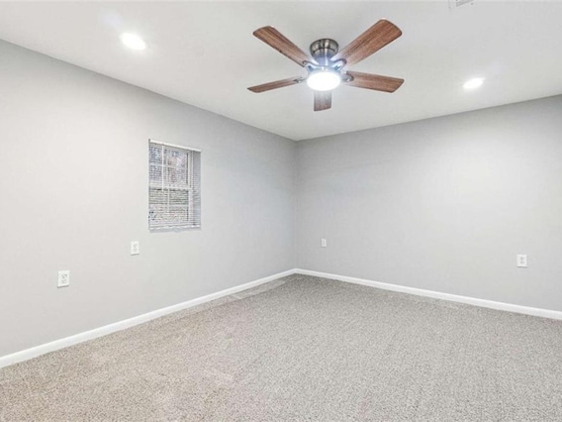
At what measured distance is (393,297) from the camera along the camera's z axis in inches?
143

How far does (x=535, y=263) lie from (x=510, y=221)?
0.50 metres

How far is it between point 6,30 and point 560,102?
15.7 ft

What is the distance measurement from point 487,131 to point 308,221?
2745mm

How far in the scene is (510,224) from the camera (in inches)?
123

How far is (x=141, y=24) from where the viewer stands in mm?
1910

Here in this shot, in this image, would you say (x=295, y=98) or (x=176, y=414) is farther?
(x=295, y=98)

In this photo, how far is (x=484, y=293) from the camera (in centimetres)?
328

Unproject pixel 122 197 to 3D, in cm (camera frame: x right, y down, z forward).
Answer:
(-148, -12, 280)

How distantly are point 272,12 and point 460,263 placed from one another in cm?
335

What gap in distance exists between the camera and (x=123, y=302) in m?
2.81

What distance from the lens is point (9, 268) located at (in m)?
2.19

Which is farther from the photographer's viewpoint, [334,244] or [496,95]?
[334,244]

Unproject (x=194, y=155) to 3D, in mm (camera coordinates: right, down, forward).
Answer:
(-1010, -656, 3463)

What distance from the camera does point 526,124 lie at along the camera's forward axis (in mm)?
3029

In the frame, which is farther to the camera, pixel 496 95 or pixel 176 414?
pixel 496 95

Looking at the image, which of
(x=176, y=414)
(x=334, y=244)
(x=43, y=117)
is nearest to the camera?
(x=176, y=414)

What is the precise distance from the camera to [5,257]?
2175 mm

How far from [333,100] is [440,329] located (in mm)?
2534

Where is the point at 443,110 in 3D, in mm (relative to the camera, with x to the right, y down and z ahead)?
(1937, -1191, 3350)

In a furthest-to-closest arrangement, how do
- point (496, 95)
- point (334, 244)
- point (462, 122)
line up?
point (334, 244)
point (462, 122)
point (496, 95)

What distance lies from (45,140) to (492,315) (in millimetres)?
4455

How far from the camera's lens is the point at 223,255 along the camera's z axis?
3.76 meters
